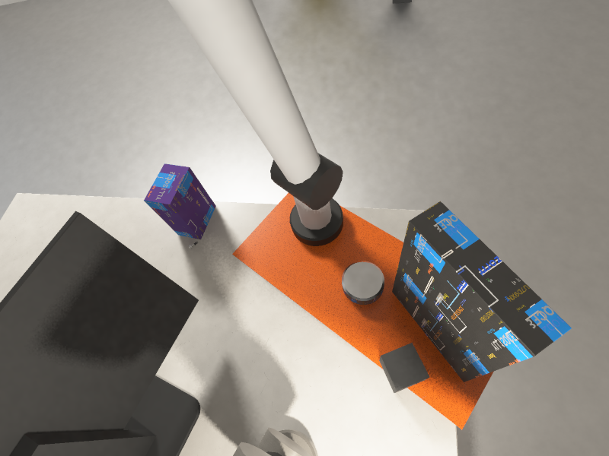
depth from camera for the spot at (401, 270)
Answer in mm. about 593 millimeters
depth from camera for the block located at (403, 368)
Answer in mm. about 590 millimeters
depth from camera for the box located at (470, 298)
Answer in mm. about 424 millimeters
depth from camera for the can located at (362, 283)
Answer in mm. about 697 millimeters
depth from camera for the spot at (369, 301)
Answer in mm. about 689 millimeters
